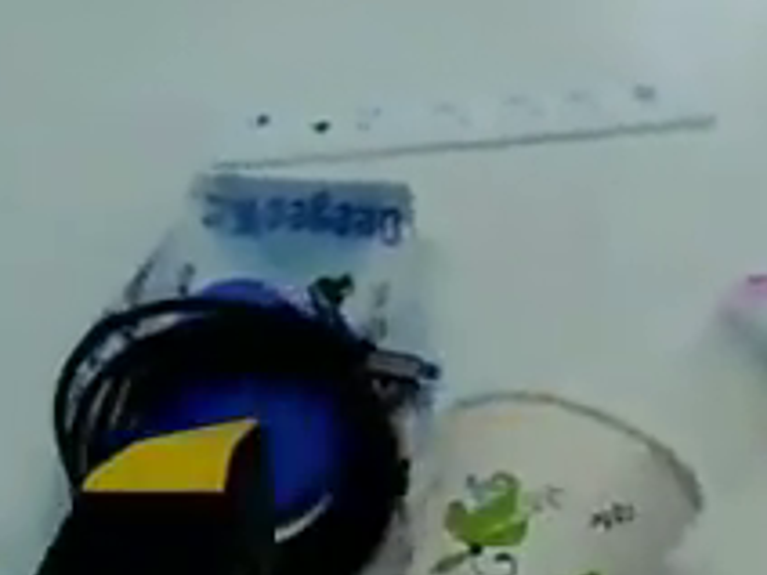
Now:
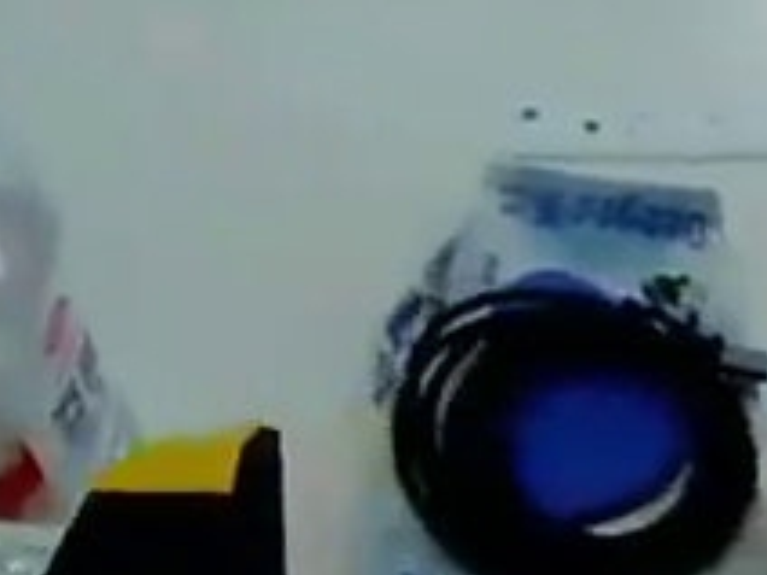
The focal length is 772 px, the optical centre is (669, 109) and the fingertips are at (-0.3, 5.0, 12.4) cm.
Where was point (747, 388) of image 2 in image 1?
[404, 394]
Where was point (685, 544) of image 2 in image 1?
[319, 559]
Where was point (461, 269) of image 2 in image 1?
[155, 283]
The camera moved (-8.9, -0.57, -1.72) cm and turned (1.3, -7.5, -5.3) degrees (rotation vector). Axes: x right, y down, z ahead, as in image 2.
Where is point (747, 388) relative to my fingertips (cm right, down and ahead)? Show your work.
In image 1: (404, 394)
Lens distortion: too large to triangulate
Depth ~ 25.1 cm
Right of the camera ~ 2.7 cm
Down from the camera ~ 9.6 cm
Offset = (right, down, depth) - fingertips = (2.7, 9.6, 25.1) - (-0.3, 5.0, 12.4) = (3.0, 4.6, 12.7) cm
Between the fingers? no
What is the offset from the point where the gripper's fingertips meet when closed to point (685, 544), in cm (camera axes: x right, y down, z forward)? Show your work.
In image 1: (319, 559)
Lens distortion: too large to triangulate
Depth ~ 19.6 cm
Right of the camera ~ 0.5 cm
Down from the camera ~ 12.5 cm
Offset = (right, down, depth) - fingertips = (0.5, 12.5, 19.6) - (-0.3, 5.0, 12.4) = (0.8, 7.5, 7.2) cm
Between the fingers? no
